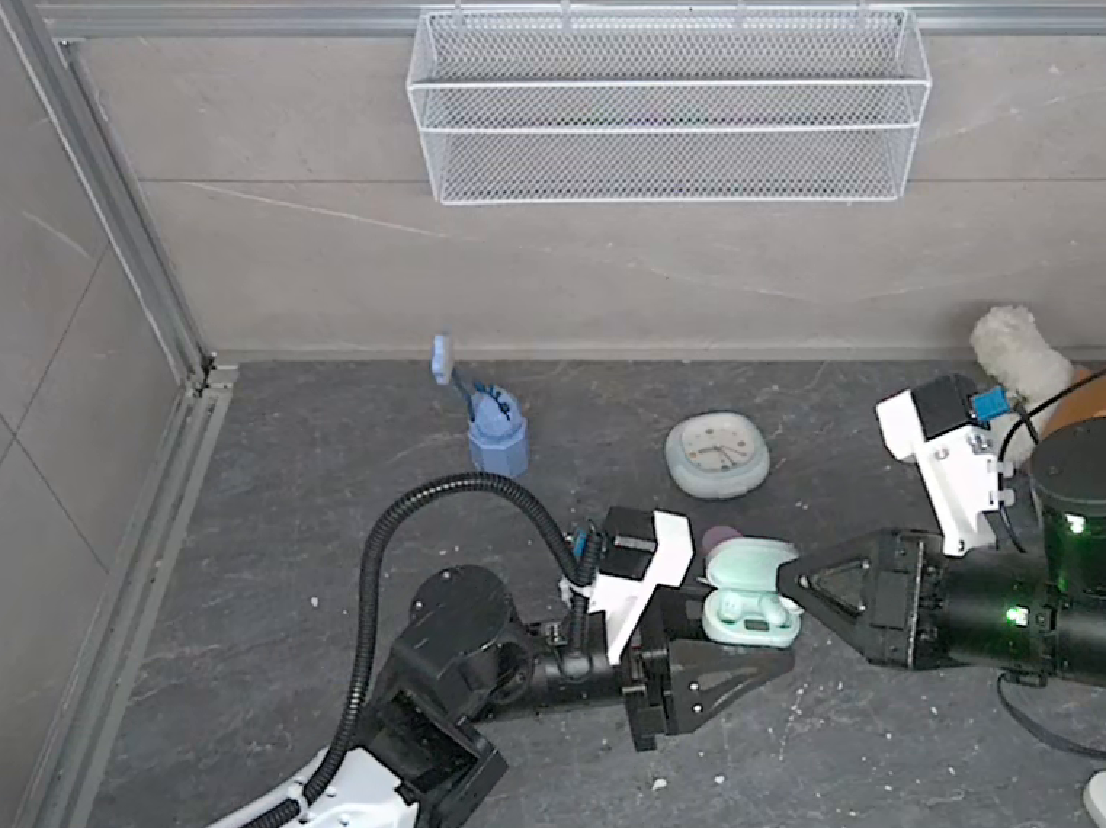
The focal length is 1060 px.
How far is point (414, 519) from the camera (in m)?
0.515
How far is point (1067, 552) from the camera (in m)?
0.439
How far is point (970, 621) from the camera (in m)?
0.498
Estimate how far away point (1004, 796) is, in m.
0.907
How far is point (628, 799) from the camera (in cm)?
89.8
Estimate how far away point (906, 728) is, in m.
0.942
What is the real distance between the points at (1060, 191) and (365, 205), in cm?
71.3
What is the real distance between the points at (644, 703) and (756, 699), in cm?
38.6
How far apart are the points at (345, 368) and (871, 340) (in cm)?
61.4
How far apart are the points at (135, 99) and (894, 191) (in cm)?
72.5
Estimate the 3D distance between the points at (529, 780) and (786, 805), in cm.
22.1
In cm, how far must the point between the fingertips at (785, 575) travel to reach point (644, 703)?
10.8
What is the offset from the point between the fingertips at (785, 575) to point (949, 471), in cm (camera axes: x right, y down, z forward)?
7.7, -6.0, -5.4
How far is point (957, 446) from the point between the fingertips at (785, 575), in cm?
12.2
